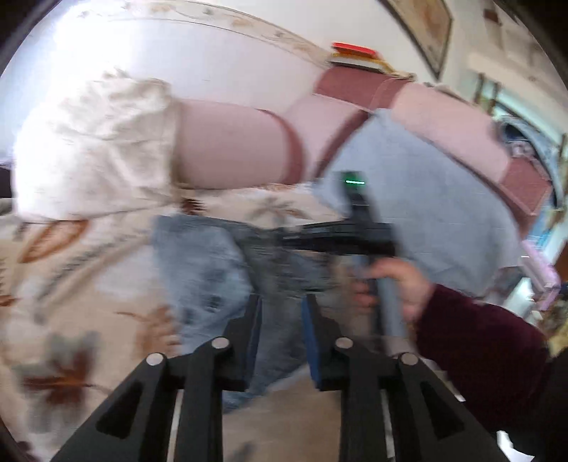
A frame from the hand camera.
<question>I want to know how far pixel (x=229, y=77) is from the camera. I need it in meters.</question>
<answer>0.590 m</answer>
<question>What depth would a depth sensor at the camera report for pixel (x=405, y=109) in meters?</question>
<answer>0.494 m</answer>
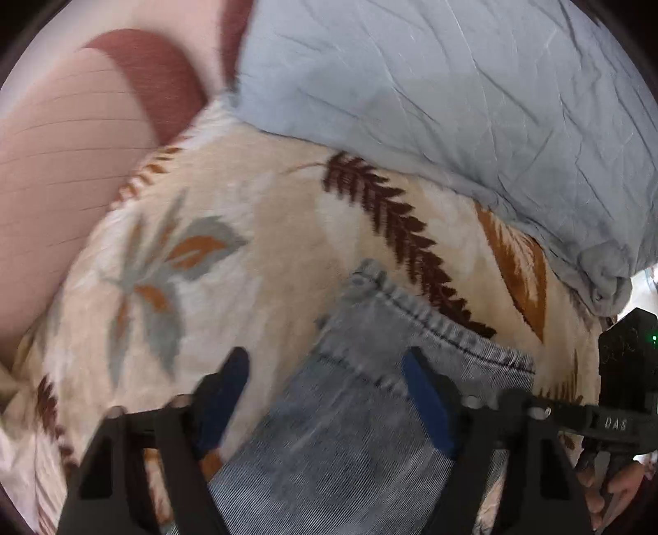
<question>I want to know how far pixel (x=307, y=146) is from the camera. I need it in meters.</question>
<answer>0.227 m</answer>
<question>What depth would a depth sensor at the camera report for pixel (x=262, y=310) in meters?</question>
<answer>0.161 m</answer>
